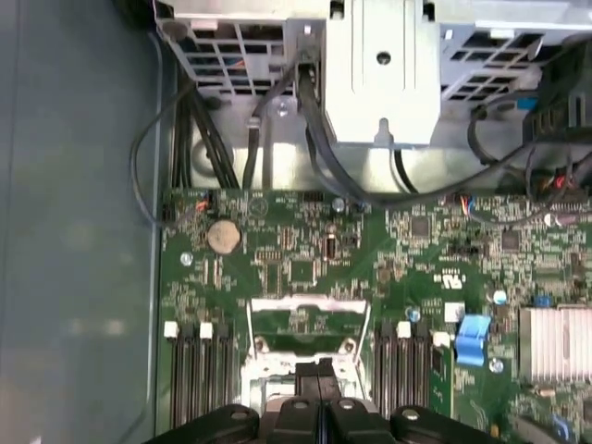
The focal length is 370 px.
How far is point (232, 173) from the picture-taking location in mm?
243

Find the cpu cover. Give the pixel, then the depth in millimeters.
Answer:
(308,304), 228 millimeters

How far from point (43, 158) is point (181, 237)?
0.11 m

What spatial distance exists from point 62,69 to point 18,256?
71 mm

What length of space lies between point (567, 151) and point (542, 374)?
136mm

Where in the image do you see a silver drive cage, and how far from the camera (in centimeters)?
(381, 74), 15.2 centimeters

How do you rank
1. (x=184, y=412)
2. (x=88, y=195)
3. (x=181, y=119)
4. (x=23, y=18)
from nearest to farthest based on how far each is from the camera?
(x=23, y=18)
(x=88, y=195)
(x=184, y=412)
(x=181, y=119)

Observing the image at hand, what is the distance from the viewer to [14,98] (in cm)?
11.2

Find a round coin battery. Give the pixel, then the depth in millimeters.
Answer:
(223, 237), 224 millimeters

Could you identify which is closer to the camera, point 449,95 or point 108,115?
point 108,115

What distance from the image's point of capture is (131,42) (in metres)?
0.19

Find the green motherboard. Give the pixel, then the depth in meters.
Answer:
(277, 268), 0.229 meters

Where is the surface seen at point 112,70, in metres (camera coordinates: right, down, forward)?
(-0.085, -0.073, 0.170)

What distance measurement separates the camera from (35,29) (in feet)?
0.40

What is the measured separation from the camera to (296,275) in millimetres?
229

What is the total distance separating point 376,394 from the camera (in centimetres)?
22.3

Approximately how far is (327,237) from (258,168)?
0.228 feet

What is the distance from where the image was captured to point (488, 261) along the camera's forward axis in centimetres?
23.1

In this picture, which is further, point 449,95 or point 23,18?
point 449,95

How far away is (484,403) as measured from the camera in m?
0.23

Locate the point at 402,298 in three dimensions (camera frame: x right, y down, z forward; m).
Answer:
(0.068, 0.045, 0.229)
